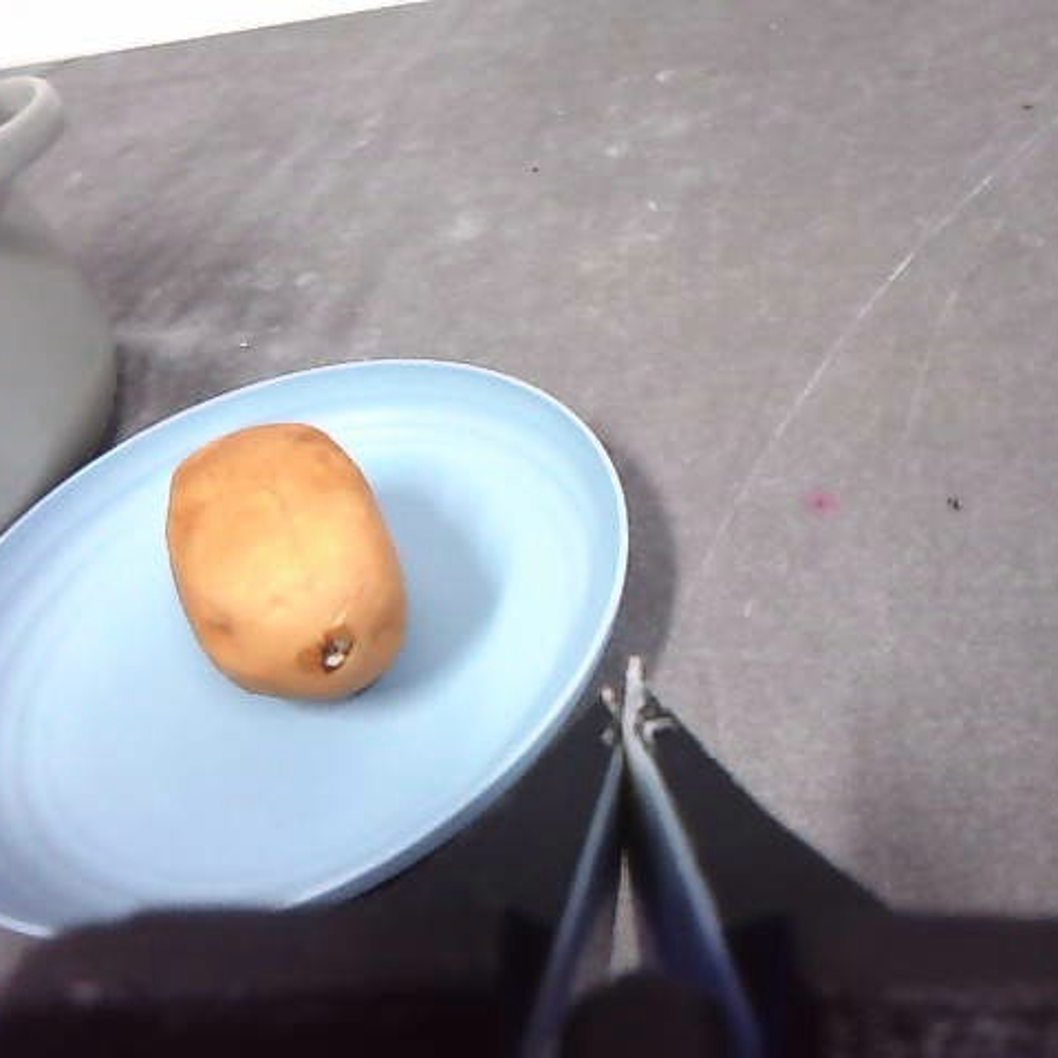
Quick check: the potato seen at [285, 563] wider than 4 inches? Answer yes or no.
no
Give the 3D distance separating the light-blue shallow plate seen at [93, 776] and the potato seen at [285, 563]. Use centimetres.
8.9
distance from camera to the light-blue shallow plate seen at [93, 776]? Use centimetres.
26.3
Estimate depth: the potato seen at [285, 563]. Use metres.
0.232
